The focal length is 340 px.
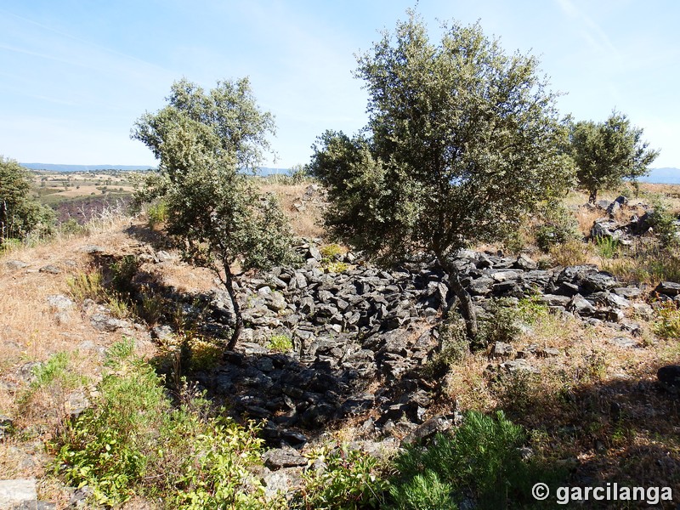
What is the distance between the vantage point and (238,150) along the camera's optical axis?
2130 cm

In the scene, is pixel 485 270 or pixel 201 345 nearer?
pixel 201 345

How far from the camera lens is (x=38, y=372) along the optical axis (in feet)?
21.0

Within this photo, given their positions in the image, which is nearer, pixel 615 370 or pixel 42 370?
pixel 42 370

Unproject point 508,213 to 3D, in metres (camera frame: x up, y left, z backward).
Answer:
(1.15, -4.70, -9.50)

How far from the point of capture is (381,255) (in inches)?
423

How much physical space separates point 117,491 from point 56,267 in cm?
1332

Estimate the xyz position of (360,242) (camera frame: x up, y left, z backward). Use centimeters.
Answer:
(34, -58, -943)

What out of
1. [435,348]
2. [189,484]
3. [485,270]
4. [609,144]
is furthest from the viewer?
[609,144]

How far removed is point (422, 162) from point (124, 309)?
41.3 ft

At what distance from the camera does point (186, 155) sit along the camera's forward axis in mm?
12547

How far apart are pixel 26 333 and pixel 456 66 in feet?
48.4

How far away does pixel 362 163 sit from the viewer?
8578 mm

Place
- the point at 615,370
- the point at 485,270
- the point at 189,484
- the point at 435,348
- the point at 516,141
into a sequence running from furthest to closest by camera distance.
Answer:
the point at 485,270 → the point at 435,348 → the point at 516,141 → the point at 615,370 → the point at 189,484

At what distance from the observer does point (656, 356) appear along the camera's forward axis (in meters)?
7.90

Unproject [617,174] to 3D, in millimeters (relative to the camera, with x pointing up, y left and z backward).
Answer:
(6023, -20811, -25594)

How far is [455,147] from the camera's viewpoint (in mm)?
9094

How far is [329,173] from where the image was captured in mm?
9992

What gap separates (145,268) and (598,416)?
1768 centimetres

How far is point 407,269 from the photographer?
18406mm

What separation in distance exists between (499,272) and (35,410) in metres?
15.4

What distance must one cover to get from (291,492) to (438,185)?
7576 millimetres

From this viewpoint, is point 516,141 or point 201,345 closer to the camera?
point 516,141
